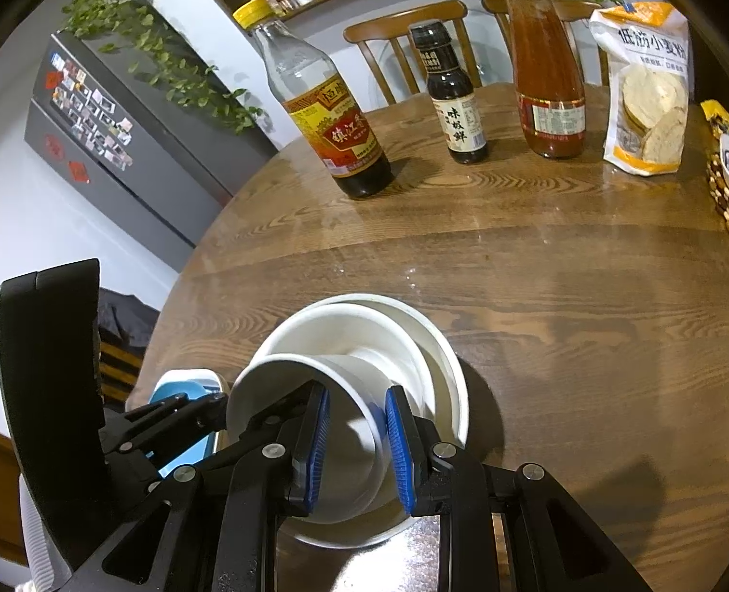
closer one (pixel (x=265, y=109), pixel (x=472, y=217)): pixel (x=472, y=217)
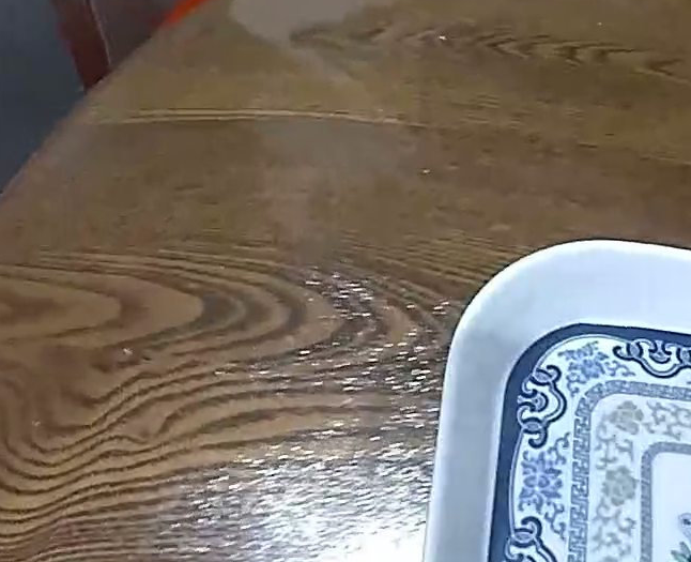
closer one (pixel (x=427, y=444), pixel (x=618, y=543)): pixel (x=618, y=543)
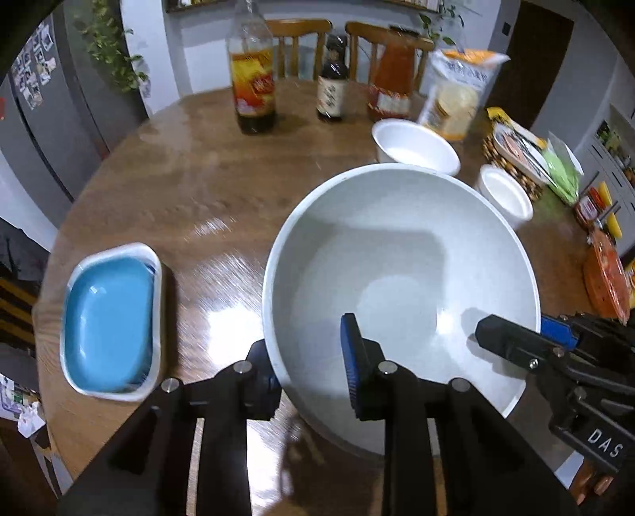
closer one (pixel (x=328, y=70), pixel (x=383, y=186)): pixel (x=383, y=186)
